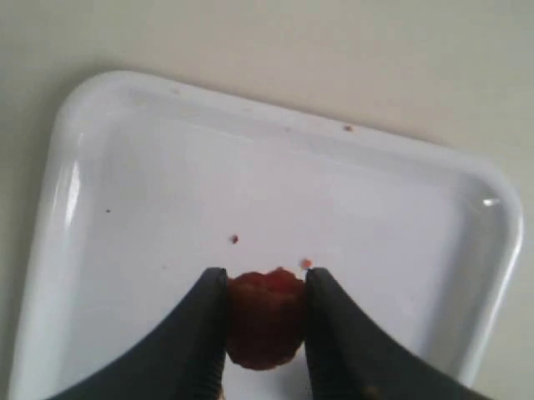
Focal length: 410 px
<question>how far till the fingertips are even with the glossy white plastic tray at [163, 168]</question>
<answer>2.8 in</answer>
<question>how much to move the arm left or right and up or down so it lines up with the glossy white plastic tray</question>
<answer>1.7 in to the left; 0.6 in up</answer>
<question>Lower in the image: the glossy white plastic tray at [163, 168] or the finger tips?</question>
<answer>the finger tips</answer>
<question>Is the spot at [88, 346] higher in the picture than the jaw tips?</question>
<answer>no</answer>
